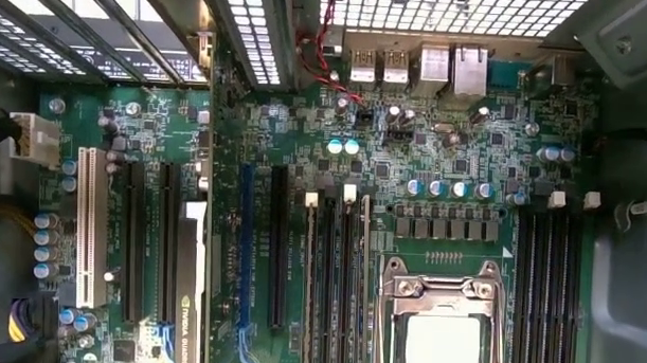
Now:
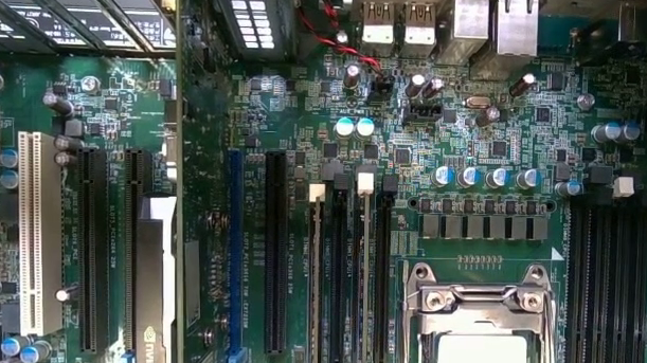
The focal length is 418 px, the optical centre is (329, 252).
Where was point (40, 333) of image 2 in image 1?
[91, 306]
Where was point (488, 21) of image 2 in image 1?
[448, 67]
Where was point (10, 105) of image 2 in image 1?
[69, 124]
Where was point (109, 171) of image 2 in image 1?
[146, 179]
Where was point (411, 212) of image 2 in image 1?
[388, 216]
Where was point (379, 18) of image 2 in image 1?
[364, 62]
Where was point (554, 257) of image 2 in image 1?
[505, 255]
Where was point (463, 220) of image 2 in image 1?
[429, 223]
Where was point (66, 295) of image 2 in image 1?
[111, 277]
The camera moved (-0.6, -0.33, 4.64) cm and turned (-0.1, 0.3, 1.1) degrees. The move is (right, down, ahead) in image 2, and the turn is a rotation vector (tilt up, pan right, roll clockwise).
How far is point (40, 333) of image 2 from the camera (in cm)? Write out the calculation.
Match in image 1: (91, 306)
Lens distortion: small
Corrected for the turn = (91, 306) rotated by (0.1, -0.3, -1.1) degrees = (89, 310)
Shift in x = 89 - 40 = 49 px
Pixels from centre = 89 - 329 = -240 px
Depth = (focal length * move right - pixels from centre * move ahead) / shift = (418 * (-0.6) - (-240) * 4.64) / 49 = (-250.8 - (-1113.6)) / 49 = 862.8 / 49 = 17.6 cm
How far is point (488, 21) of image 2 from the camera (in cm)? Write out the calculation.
Match in image 1: (448, 67)
Lens distortion: small
Corrected for the turn = (448, 67) rotated by (0.1, -0.3, -1.1) degrees = (442, 64)
Shift in x = 442 - 488 = -46 px
Pixels from centre = 442 - 329 = 113 px
Depth = (focal length * move right - pixels from centre * move ahead) / shift = (418 * (-0.6) - 113 * 4.64) / (-46) = (-250.8 - 524.32) / (-46) = -775.12 / (-46) = 16.9 cm
